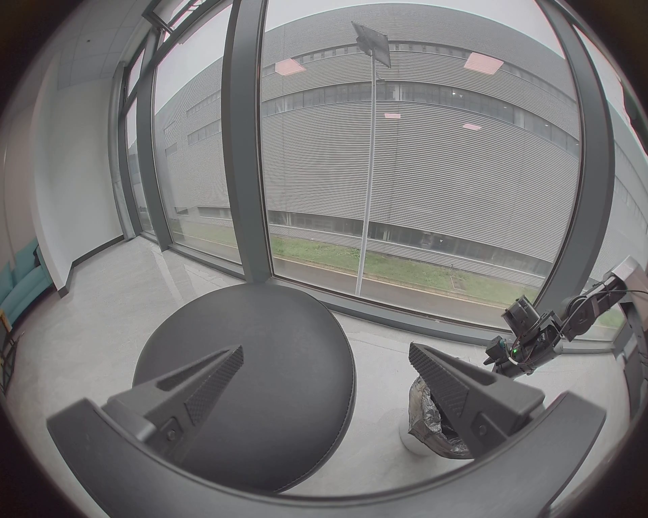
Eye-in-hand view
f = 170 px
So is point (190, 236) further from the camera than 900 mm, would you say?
Yes

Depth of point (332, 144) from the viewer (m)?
0.608 m

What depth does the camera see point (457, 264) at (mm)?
609 mm

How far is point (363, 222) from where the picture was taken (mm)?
702 mm

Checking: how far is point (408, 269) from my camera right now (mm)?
708 mm

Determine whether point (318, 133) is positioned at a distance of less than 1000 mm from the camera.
Yes

